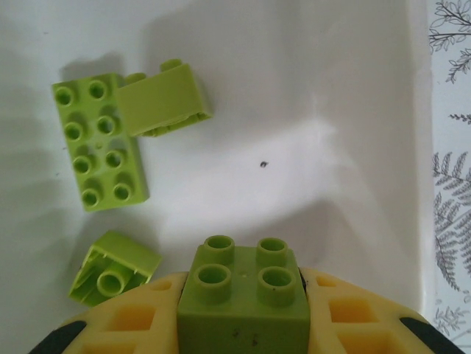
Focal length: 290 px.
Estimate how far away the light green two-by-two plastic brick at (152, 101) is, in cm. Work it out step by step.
Physical size ≈ 3.2 cm
Endpoints: (121, 112), (198, 86)
Size in the image = √((198 - 121)² + (112 - 86)²) = 81 px
Distance = focal length × physical size / size in the image = 290 × 3.2 / 81 = 11.5 cm
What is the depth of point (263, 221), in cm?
15.4
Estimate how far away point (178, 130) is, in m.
0.14
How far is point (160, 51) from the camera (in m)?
0.14
